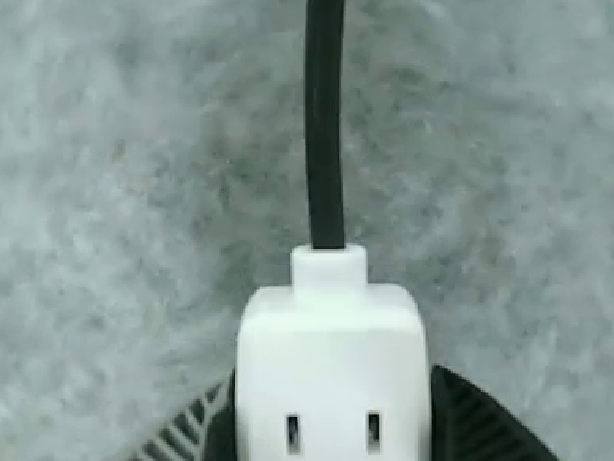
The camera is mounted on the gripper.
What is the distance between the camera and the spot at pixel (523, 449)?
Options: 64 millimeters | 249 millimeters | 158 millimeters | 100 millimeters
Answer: 100 millimeters
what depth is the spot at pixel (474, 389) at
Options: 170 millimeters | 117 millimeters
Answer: 117 millimeters
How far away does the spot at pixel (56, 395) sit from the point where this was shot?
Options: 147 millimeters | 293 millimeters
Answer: 147 millimeters
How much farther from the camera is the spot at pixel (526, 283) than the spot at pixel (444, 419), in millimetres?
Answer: 32 millimeters.
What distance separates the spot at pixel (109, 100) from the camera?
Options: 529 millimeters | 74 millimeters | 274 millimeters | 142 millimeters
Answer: 142 millimeters
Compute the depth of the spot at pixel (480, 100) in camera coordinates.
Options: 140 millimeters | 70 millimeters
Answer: 140 millimeters
